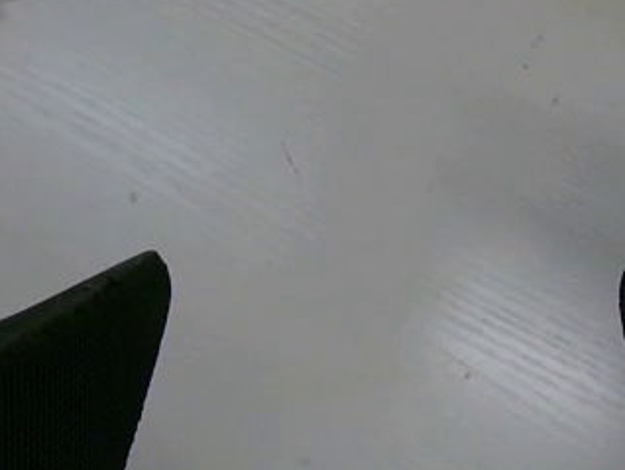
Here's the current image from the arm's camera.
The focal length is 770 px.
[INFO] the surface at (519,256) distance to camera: 30.4 cm
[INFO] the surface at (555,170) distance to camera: 28.8 cm
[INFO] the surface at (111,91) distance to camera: 32.6 cm
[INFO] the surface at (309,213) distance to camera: 32.2 cm
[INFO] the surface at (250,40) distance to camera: 30.3 cm
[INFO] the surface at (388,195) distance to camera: 31.0 cm
